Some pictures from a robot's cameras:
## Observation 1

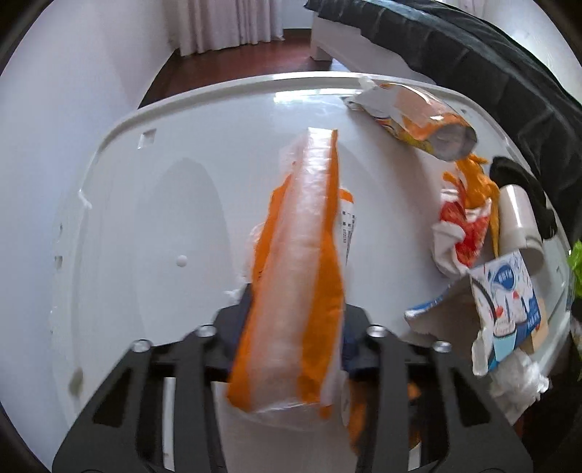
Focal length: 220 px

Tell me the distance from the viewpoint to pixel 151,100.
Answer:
79.0 cm.
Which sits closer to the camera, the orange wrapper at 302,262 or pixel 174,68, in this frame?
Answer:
The orange wrapper at 302,262.
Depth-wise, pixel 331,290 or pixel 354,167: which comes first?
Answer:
Pixel 331,290.
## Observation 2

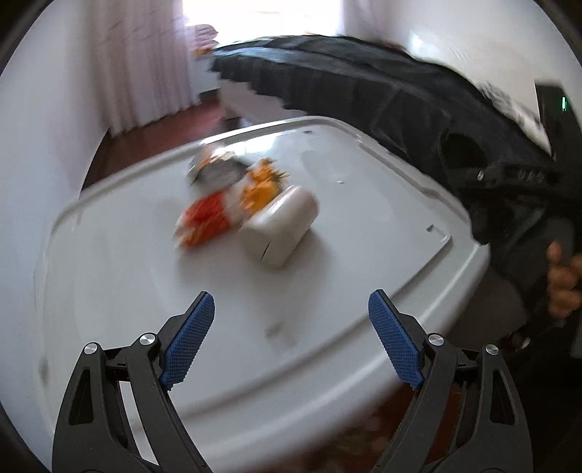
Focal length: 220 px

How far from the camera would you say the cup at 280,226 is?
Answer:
18.8 cm.
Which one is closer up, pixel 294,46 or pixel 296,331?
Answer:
Pixel 296,331.
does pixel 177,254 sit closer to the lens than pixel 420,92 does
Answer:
Yes.
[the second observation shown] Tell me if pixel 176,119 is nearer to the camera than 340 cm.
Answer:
Yes.
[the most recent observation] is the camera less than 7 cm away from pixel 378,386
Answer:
No.
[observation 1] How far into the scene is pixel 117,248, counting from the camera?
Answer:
13.1 cm.
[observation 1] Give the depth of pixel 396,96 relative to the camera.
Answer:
14.9 cm.
